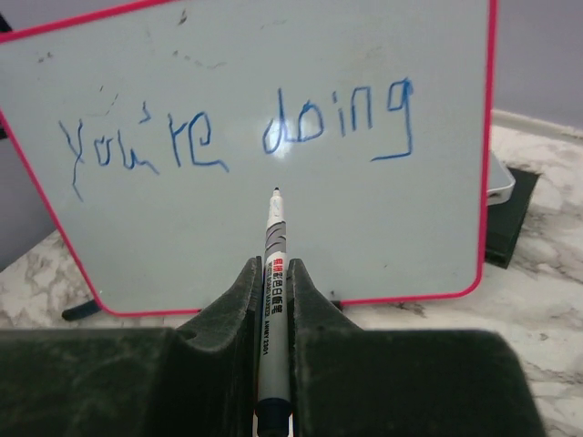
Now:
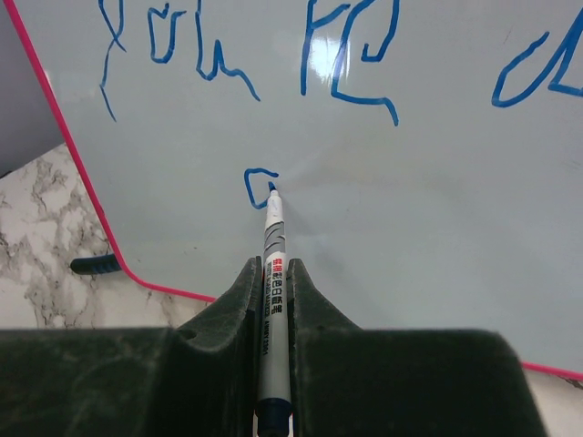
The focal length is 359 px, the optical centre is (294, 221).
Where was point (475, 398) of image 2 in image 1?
on the gripper
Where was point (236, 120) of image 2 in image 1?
[150, 187]
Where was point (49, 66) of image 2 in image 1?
[42, 179]
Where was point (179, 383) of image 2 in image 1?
on the gripper
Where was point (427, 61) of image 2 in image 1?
[231, 140]
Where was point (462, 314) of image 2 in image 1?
[310, 274]
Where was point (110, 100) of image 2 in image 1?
[79, 191]
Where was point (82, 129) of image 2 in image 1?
[63, 211]
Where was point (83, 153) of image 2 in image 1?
[65, 226]
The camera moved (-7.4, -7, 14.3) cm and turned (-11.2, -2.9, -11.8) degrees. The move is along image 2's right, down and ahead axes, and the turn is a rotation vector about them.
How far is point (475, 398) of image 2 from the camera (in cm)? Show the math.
Match in image 1: it moves with the camera, so can't triangulate
Depth by eye ~ 3.0 cm
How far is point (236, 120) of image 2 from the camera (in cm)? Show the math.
Match in image 1: (150, 187)
Lens distortion: small
Without the rotation = (150, 187) rotated by (11.2, 2.9, 11.8) degrees = (182, 87)
Disparity in x = 182 - 236 = -54 px
Pixels from centre = 182 - 294 = -112 px
Depth = (focal length * move right - pixels from centre * move ahead) / disparity = (359 * (-7.4) - (-112) * 14.3) / (-54) = (-2656.6 - (-1601.6)) / (-54) = -1055 / (-54) = 19.5 cm
